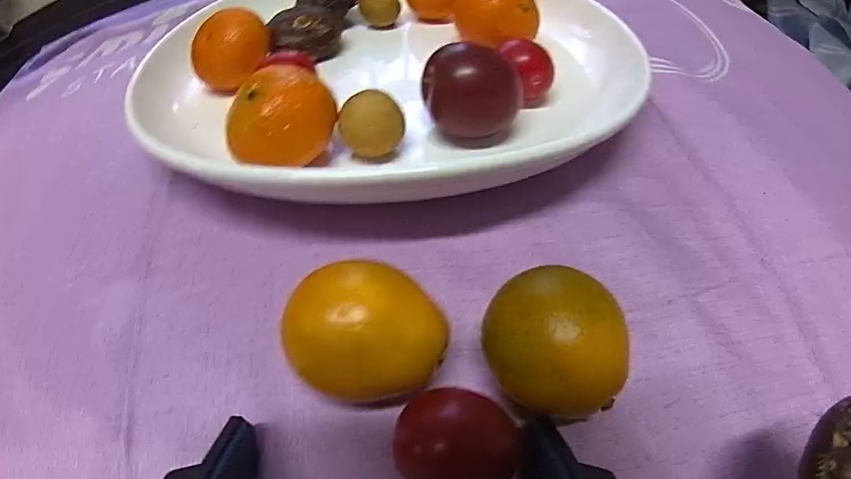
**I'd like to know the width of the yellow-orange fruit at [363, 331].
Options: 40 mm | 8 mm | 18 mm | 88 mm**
40 mm

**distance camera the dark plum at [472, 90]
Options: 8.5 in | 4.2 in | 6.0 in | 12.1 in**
6.0 in

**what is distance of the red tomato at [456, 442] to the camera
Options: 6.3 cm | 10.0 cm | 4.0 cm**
10.0 cm

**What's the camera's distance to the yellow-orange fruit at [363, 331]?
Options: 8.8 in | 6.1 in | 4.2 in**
4.2 in

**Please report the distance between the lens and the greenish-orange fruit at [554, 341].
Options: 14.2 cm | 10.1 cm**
10.1 cm

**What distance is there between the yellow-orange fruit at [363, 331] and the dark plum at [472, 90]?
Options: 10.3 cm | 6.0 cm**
10.3 cm

